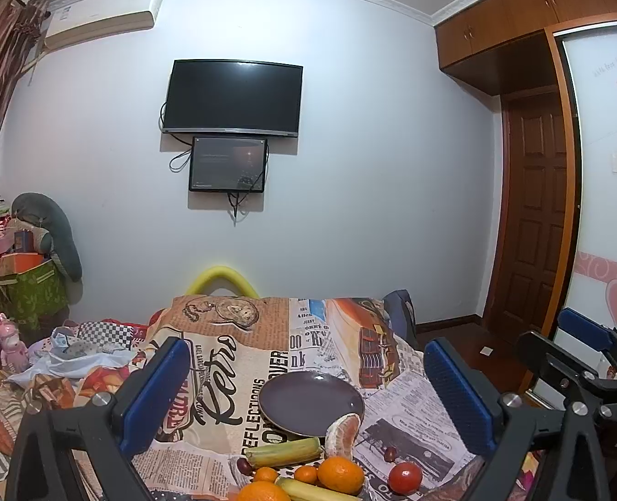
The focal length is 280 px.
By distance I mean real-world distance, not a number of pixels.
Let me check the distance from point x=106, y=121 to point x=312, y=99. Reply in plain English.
The distance is about 1.21 metres.
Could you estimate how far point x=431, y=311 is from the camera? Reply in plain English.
Somewhere near 2.00 metres.
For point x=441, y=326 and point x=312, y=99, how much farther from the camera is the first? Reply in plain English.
0.58 metres.
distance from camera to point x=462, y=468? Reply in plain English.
That's 0.29 metres.
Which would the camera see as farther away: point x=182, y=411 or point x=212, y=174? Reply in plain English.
Point x=212, y=174 is farther.
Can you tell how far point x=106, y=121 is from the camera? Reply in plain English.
That's 1.16 metres.
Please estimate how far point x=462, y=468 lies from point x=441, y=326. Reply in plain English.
About 1.97 metres, straight-line.
